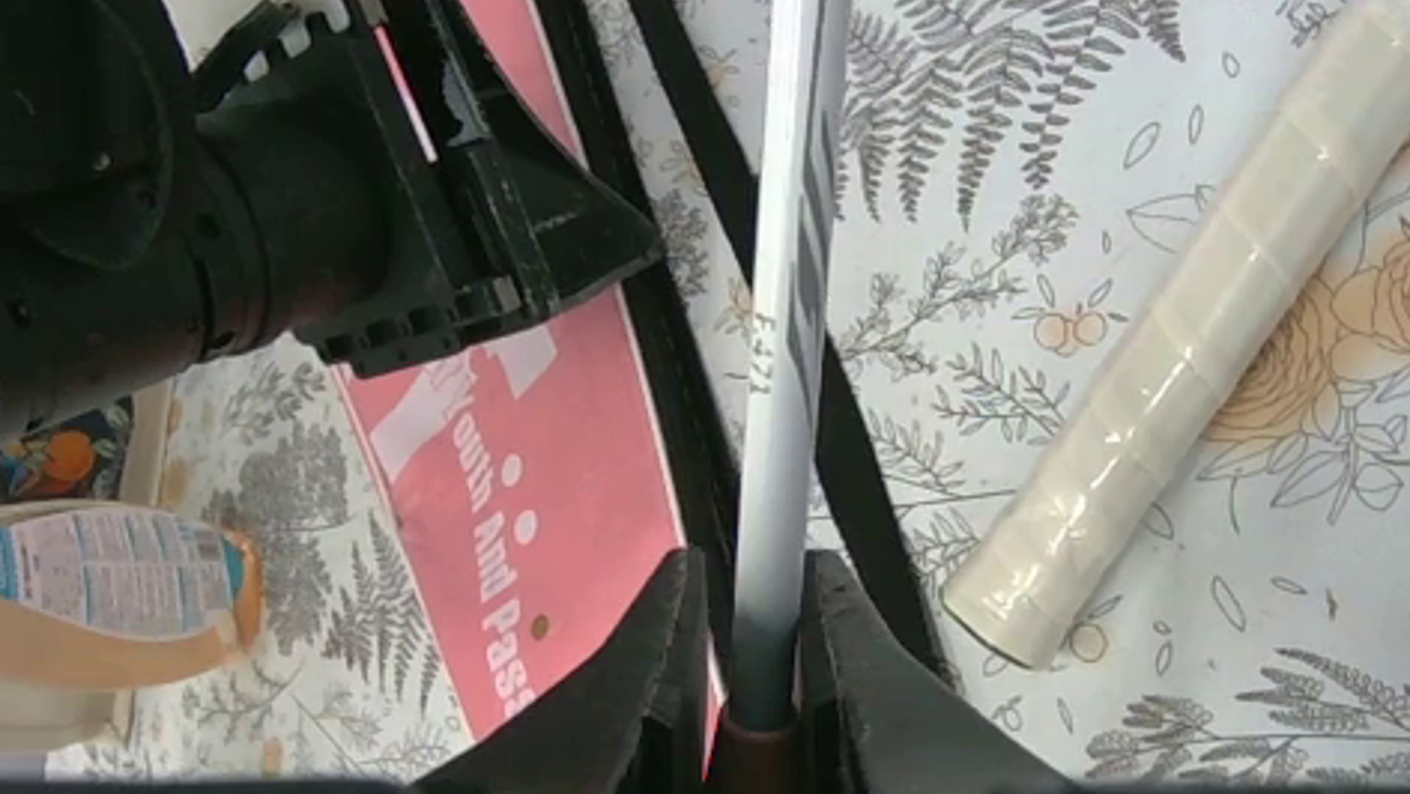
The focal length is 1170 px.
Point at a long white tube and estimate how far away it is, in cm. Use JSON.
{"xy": [1378, 70], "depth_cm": 22.8}
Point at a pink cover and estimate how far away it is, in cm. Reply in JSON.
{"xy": [515, 452], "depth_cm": 41.2}
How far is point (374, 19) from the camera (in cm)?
28.8
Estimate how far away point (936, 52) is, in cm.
32.7
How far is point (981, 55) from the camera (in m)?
0.317
